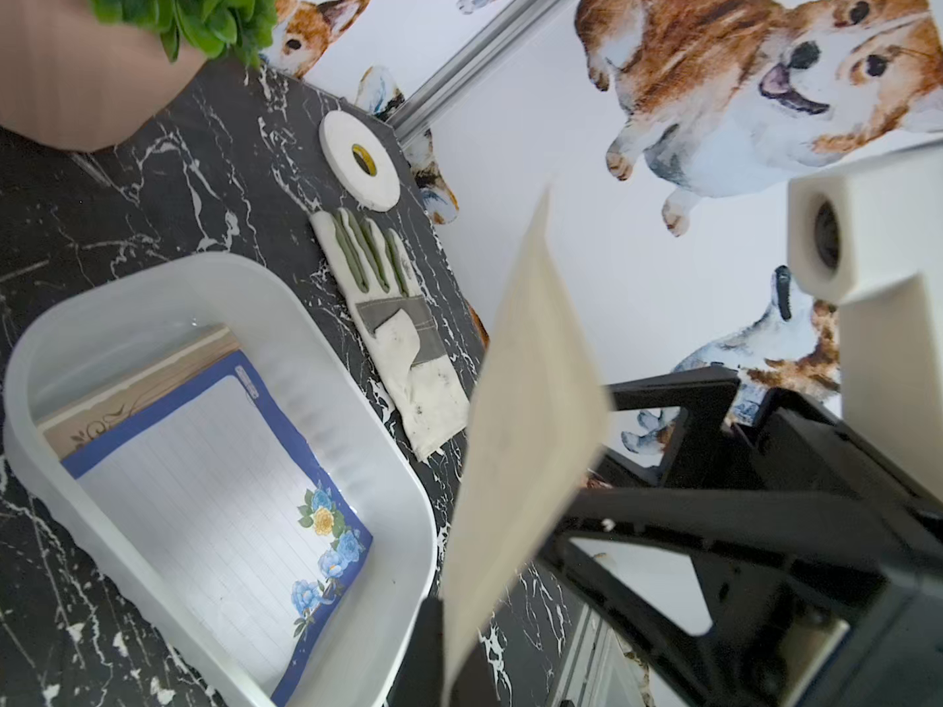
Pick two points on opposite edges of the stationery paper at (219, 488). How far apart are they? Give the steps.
Actual span ≈ 16.6 cm
Endpoints: (150, 405), (328, 617)
Span in the image = sqrt((328 - 150)^2 + (617 - 405)^2) = 277 px
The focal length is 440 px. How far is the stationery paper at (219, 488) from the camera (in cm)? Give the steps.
Distance = focal length * actual span / span in the image = 440 * 16.6 / 277 = 26.4 cm
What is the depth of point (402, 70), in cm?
61.8
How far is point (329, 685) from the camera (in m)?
0.25
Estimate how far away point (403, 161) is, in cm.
64.9
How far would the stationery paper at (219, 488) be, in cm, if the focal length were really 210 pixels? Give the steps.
Distance = focal length * actual span / span in the image = 210 * 16.6 / 277 = 12.6 cm
